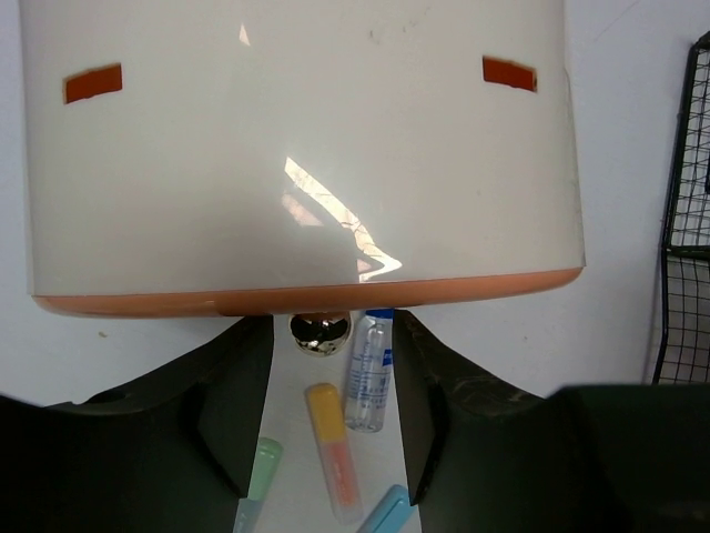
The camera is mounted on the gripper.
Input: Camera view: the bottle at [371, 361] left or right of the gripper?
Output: Right.
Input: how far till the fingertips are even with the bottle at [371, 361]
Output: 81 millimetres.
